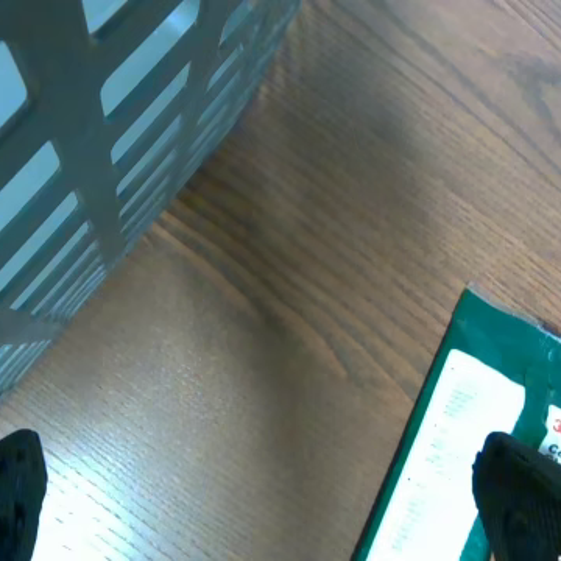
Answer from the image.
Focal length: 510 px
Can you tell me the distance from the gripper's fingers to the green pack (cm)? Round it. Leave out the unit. 26
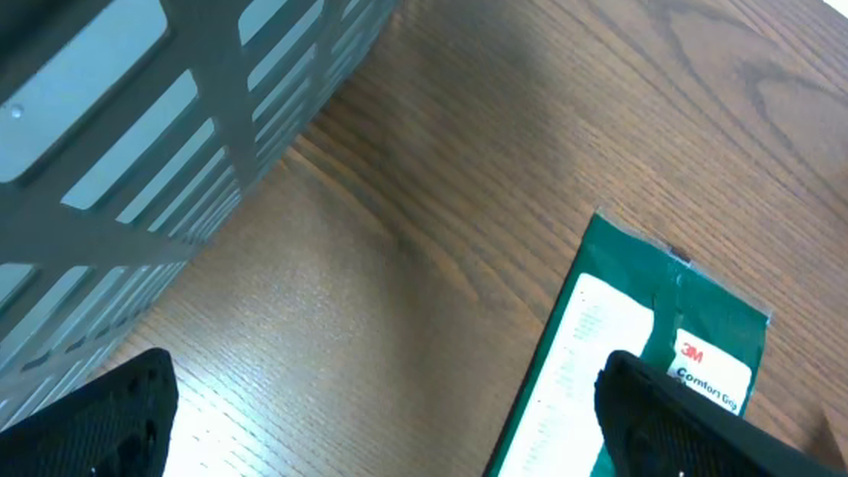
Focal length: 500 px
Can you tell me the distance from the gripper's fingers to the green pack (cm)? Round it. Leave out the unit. 27
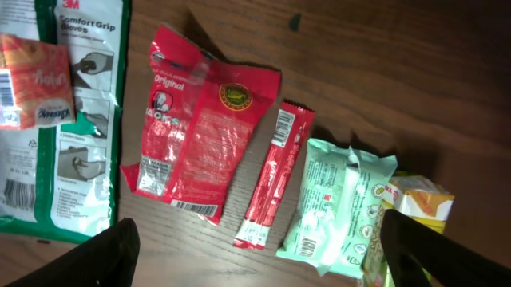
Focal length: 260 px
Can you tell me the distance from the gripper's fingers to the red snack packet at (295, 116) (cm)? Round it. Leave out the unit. 16
